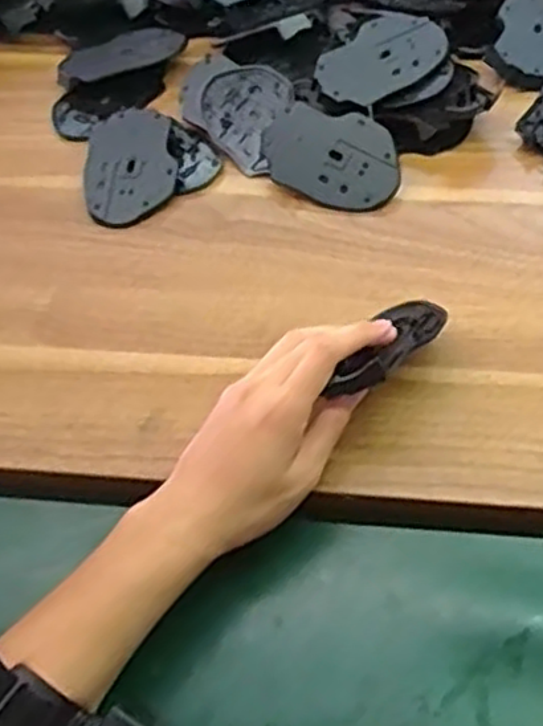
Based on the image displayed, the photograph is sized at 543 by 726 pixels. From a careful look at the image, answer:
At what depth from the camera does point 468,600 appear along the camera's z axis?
495mm

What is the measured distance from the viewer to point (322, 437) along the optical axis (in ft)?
1.640

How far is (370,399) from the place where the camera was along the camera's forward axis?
54.6 centimetres

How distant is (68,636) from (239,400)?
0.480ft

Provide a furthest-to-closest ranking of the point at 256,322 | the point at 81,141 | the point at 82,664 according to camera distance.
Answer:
the point at 81,141, the point at 256,322, the point at 82,664

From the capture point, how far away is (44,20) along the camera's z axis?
0.813 meters

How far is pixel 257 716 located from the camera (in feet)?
1.592

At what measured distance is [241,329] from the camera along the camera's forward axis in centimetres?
60.2

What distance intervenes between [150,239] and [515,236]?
0.279 m

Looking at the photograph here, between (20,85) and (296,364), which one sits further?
(20,85)

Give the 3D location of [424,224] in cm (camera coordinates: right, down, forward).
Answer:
(11.8, -10.7, 63.2)

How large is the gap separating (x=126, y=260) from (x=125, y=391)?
11.6cm

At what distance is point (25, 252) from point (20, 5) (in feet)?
0.998

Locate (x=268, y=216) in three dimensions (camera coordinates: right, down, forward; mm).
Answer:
(-1, -116, 663)

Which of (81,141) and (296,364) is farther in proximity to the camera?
(81,141)

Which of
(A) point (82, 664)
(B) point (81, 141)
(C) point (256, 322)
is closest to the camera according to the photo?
(A) point (82, 664)

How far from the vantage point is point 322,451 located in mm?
499

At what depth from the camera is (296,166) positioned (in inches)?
26.18

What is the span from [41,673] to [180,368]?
204mm

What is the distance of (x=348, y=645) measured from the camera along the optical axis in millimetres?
498

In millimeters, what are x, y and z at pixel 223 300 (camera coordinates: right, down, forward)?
(-32, -47, 620)

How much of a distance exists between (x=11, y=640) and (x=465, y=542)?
0.832 feet

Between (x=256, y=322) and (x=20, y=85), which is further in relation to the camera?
(x=20, y=85)
